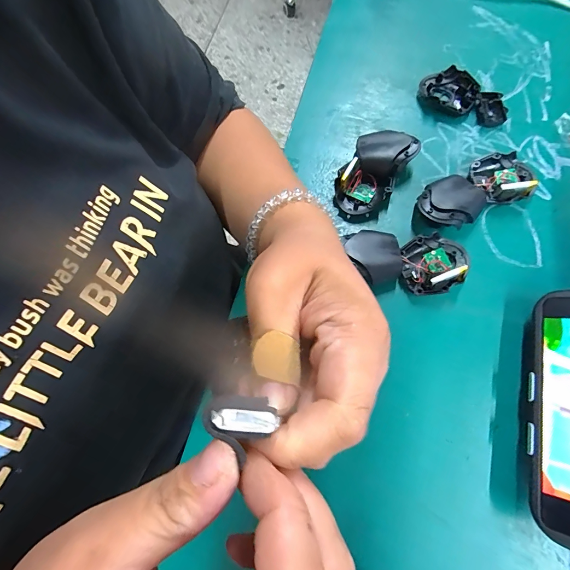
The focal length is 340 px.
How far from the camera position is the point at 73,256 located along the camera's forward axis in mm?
159

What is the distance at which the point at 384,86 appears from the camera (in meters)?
0.39

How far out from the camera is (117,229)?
0.17 metres

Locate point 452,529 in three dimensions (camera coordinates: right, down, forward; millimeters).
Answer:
(122, 179, 245)

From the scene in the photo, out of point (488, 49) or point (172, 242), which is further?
point (488, 49)

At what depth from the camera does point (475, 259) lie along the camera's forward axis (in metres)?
0.31

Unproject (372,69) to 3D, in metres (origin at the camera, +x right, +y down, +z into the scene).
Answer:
(0.104, -0.257, 0.399)

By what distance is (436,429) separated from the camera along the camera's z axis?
26.6 cm

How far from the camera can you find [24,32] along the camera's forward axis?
0.14 metres

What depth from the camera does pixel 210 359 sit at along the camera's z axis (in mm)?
209

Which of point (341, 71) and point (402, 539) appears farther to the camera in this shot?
point (341, 71)

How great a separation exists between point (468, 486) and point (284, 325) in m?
0.23

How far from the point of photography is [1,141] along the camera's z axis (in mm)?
141

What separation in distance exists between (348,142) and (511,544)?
1.220 ft

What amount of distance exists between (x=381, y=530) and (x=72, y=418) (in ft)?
0.72

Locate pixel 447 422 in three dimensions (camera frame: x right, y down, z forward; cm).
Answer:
(12.9, 10.9, 26.7)

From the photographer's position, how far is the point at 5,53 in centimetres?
13.7

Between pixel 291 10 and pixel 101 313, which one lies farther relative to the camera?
pixel 291 10

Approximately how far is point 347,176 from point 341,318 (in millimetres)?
235

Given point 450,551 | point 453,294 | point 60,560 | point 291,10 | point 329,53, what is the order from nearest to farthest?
point 60,560
point 450,551
point 453,294
point 329,53
point 291,10

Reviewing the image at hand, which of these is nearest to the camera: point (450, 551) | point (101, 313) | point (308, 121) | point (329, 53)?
point (101, 313)

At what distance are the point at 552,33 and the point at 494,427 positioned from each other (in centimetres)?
46.0

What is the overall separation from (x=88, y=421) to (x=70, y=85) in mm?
165
